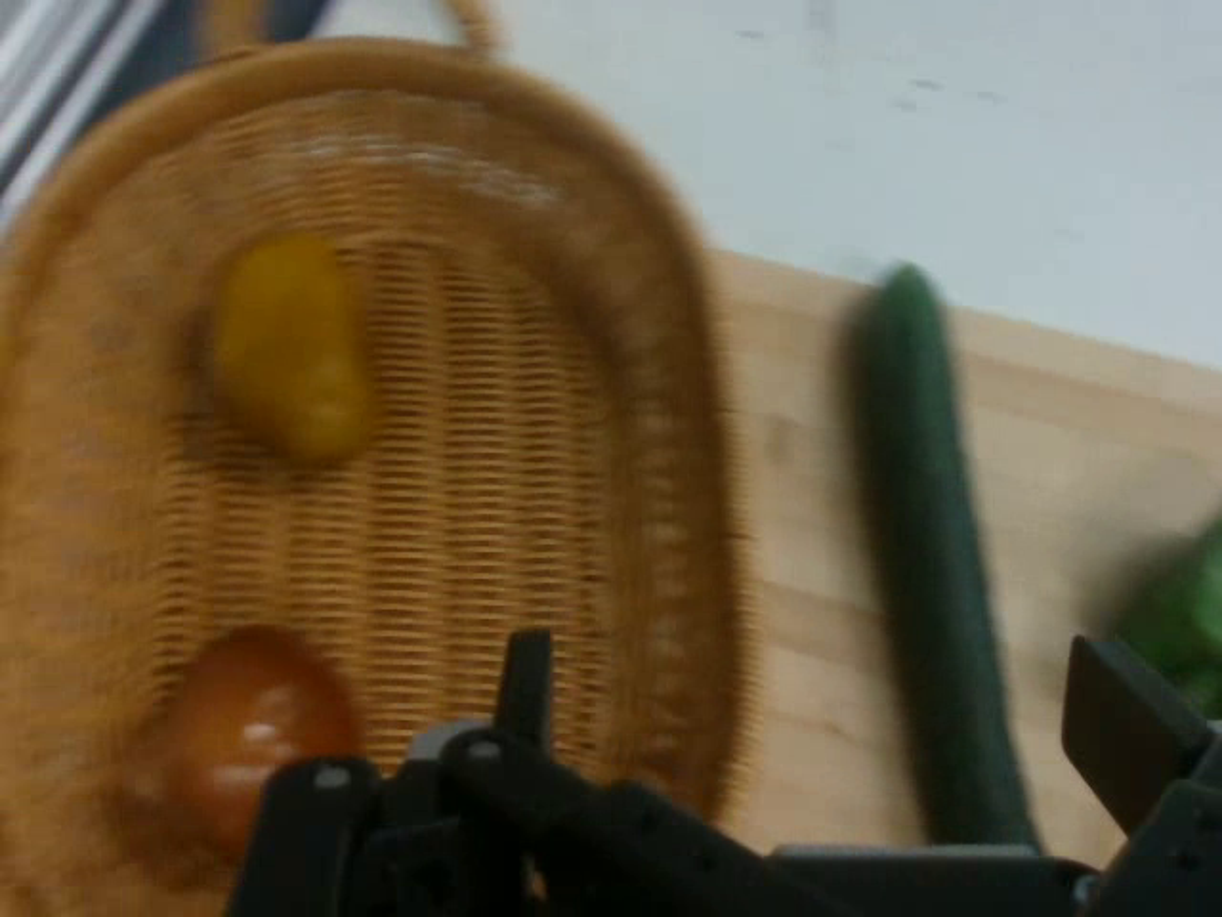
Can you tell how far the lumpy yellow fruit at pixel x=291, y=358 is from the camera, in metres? Depth: 0.413 m.
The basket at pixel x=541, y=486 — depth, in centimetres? It's 45.6 cm away.
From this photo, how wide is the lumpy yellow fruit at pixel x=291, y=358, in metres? Roughly 0.054 m.
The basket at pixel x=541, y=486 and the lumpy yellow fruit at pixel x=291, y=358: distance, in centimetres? Roughly 10.7 cm.
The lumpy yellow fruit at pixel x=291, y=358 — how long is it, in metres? Approximately 0.086 m.
